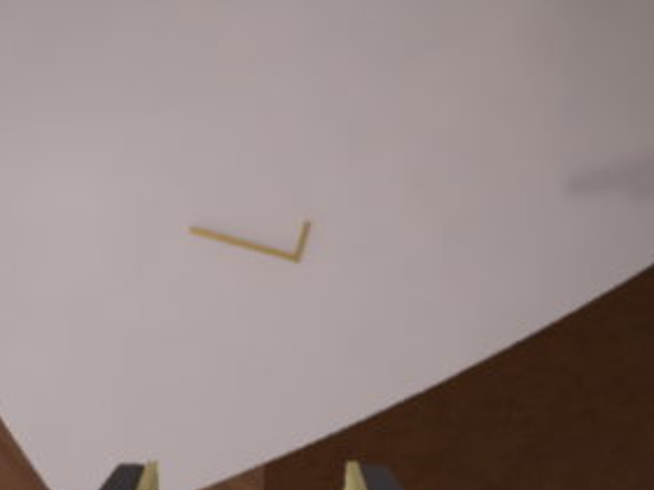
Euclidean the hex key located at (258, 248)–point (608, 250) = 257 millimeters.
3D distance between point (379, 367) and point (423, 311) = 50 millimeters.
direct distance point (592, 260)–point (339, 234) = 191 millimeters.
point (265, 54) ↔ point (122, 353) distance = 222 millimeters.
sensor-to-point (608, 250) distance = 404 millimeters.
